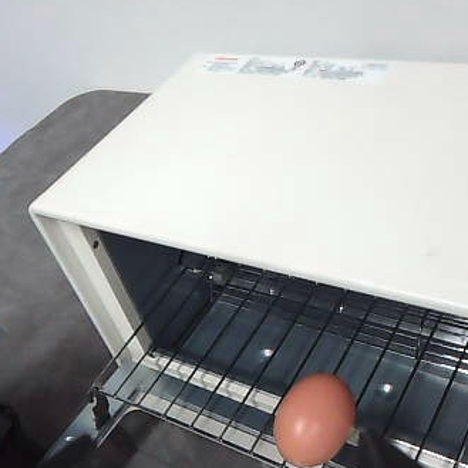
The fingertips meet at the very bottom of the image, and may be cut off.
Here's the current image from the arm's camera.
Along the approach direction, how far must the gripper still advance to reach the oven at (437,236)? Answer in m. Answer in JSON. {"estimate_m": 0.193}
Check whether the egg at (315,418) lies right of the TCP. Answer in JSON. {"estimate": true}
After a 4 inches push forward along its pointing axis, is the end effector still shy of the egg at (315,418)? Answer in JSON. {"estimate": true}
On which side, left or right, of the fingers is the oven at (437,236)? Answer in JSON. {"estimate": "right"}
